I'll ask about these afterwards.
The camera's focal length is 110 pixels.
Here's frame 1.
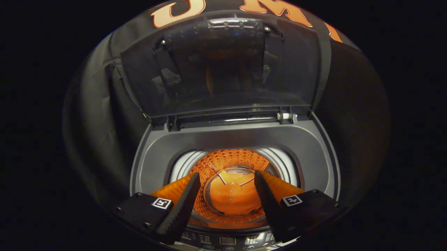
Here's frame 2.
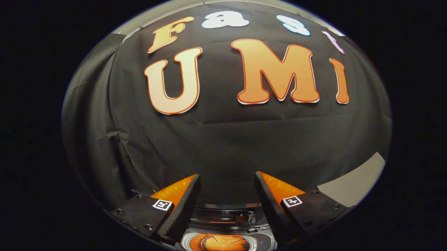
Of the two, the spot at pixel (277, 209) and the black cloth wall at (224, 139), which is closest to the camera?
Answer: The spot at pixel (277, 209) is nearer.
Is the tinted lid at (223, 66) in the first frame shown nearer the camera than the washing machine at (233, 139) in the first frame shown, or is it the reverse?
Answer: The closer one is the tinted lid.
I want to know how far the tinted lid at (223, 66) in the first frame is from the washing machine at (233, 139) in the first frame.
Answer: Around 14.7 cm, point to point.
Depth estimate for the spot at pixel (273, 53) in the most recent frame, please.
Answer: It's about 31.8 cm away.
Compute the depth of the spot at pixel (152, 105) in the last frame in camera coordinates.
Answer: I'd say 47.6 cm.
